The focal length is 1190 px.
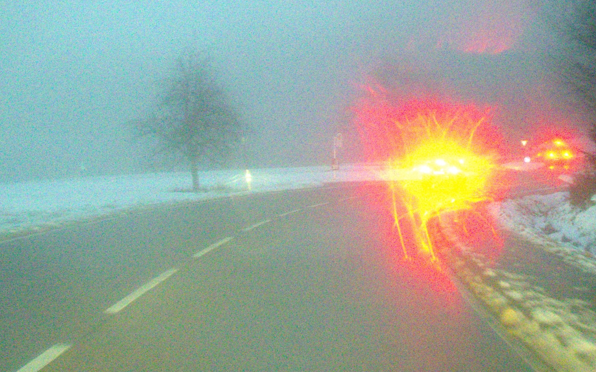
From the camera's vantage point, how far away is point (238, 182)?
48.2 m

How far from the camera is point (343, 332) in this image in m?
10.3

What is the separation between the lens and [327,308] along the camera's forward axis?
1179 centimetres

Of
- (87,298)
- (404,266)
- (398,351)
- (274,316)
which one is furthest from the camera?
(404,266)

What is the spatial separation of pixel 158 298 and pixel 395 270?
455 centimetres

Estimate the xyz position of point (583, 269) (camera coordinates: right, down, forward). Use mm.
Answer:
(3727, 1080, 15547)

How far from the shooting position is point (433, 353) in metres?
9.34

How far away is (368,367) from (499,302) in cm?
452

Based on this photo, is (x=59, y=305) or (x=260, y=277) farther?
(x=260, y=277)

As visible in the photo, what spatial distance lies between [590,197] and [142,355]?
990 inches

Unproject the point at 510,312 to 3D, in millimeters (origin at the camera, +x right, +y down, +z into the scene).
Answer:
(2103, 1243, 11821)

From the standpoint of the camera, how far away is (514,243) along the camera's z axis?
67.0 feet

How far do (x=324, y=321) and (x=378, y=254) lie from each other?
294 inches

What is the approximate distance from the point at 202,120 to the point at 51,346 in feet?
162

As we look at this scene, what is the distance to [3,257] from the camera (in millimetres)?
16089

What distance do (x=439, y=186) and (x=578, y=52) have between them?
14574 mm

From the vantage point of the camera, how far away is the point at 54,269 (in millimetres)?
14806

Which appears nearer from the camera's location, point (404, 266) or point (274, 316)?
point (274, 316)

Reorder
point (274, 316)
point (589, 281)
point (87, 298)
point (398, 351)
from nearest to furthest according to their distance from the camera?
point (398, 351)
point (274, 316)
point (87, 298)
point (589, 281)

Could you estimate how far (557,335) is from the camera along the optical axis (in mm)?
9959

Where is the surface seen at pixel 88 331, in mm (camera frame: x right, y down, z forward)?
(-1739, 1202, 9909)

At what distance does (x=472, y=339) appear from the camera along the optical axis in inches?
403

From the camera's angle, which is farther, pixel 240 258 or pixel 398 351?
pixel 240 258
